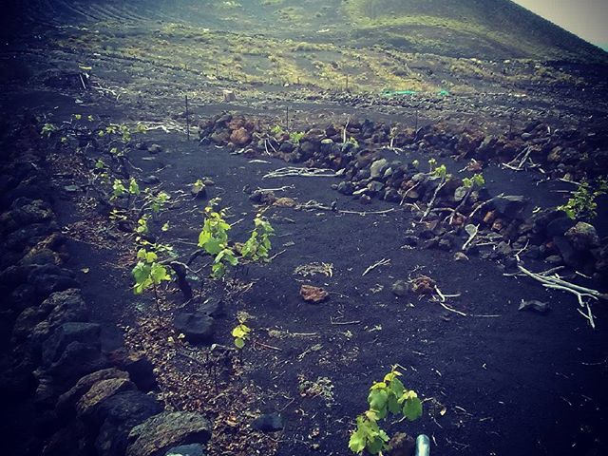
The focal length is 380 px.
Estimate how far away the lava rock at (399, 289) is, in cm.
588.7
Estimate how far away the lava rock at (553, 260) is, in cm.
659.6
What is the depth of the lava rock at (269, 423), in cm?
379.5
